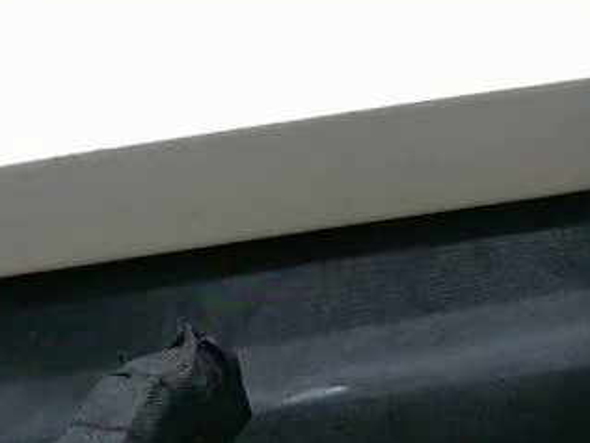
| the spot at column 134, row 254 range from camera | 20 cm |
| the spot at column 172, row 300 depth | 19 cm |
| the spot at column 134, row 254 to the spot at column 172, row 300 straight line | 2 cm |
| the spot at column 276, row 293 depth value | 19 cm |
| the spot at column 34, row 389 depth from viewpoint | 18 cm |
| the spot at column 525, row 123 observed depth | 18 cm |
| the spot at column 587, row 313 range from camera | 16 cm |
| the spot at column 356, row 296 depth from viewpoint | 18 cm |
